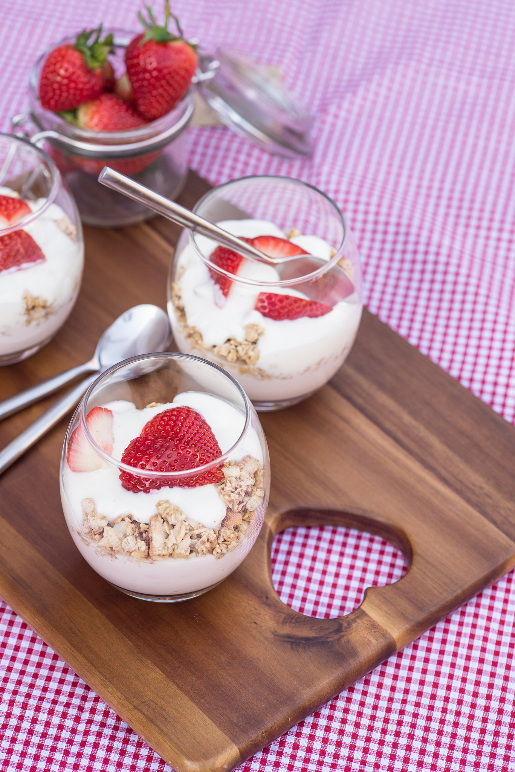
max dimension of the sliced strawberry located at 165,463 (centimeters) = 3.7
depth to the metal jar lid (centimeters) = 67.0
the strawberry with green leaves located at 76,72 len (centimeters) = 4.8
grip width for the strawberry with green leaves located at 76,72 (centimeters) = 3.2
